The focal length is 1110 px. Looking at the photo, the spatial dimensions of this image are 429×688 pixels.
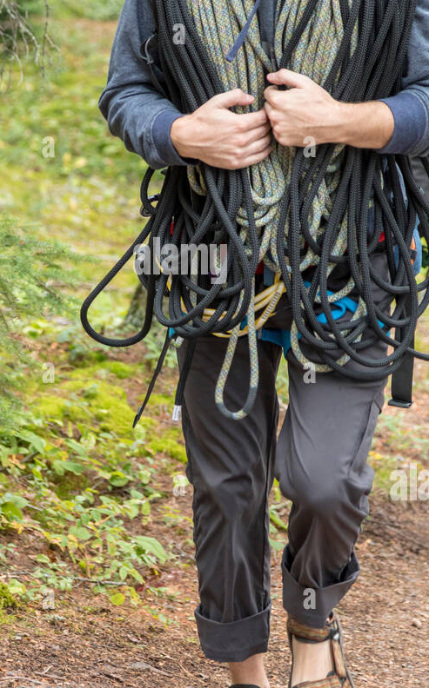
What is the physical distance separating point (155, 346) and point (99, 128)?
16.9 ft

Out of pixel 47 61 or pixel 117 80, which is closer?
pixel 117 80

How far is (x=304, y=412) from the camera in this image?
2861 mm

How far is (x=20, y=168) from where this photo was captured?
926cm

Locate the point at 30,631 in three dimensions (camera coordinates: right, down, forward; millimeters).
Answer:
(-588, 922, 3580)

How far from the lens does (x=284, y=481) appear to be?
289 cm

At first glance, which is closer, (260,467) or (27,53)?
(260,467)

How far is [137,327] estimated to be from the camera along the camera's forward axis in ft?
19.7

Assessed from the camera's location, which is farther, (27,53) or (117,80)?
(27,53)

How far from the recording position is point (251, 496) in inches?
116

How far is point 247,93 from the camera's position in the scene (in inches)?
107

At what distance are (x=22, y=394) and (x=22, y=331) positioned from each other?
932mm

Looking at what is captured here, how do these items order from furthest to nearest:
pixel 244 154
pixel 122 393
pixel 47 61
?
pixel 122 393, pixel 47 61, pixel 244 154

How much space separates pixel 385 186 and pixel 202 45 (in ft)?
1.98

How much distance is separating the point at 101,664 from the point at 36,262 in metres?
1.43

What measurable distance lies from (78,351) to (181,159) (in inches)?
120

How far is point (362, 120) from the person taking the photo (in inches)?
105

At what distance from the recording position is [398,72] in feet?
9.27

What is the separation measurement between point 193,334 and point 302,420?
0.36 meters

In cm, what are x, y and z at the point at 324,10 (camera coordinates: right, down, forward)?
(27, -82, 270)

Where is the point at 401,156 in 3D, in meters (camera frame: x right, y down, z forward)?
(0.49, -0.49, 2.92)

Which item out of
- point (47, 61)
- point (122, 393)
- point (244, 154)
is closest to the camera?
point (244, 154)

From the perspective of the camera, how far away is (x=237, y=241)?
2702mm
